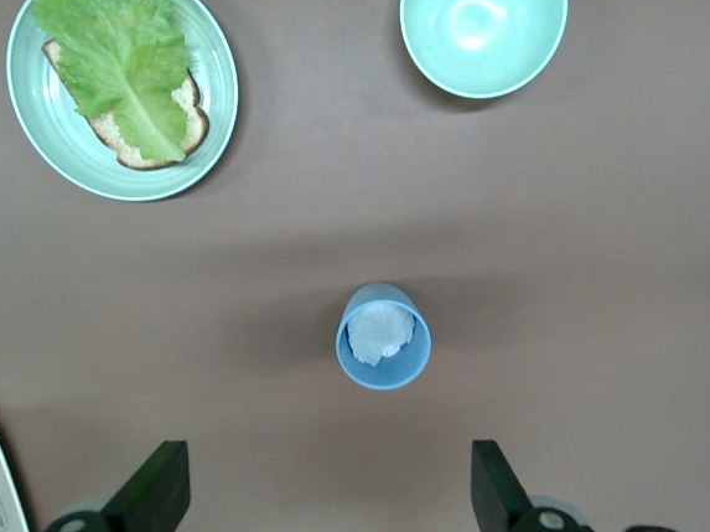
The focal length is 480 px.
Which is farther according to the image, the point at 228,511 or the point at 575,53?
the point at 228,511

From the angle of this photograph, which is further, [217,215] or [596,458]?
[596,458]

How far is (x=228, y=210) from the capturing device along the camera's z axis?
1.546 ft

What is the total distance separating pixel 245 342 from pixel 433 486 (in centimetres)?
26.9

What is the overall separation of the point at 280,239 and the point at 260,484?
282mm

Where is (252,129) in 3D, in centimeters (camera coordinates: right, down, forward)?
(-9.7, -12.8, 45.4)

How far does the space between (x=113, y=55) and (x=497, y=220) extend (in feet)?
1.24

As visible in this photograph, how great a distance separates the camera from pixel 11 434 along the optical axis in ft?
1.73

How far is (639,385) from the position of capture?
516mm

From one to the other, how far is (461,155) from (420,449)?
12.62 inches

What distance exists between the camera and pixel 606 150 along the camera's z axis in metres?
0.46

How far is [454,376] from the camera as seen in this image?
0.51m

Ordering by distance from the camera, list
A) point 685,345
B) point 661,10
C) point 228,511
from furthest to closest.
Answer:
point 228,511
point 685,345
point 661,10

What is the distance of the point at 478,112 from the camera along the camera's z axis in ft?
1.48

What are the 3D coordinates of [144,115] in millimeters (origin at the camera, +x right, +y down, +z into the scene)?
(-183, -130, 418)

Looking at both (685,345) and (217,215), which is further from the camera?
(685,345)

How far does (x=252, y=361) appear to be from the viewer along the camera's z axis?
19.97 inches

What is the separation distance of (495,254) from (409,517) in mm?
322

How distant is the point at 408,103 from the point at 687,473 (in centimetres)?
52.2

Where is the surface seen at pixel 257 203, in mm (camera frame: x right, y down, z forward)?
(-95, -60, 470)

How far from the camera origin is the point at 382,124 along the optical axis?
0.45 m

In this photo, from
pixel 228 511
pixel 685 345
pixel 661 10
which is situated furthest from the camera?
pixel 228 511

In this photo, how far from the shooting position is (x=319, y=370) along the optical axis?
510 mm
